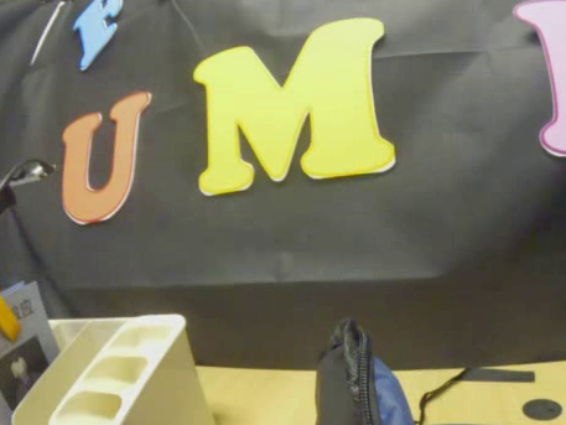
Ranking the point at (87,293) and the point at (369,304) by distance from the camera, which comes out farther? the point at (87,293)
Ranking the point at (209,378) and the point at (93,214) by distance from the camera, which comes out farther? the point at (93,214)
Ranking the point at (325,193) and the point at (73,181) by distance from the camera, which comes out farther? the point at (73,181)
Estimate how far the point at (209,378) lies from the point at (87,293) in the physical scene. 43.1 cm
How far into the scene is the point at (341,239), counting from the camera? 62.7 cm
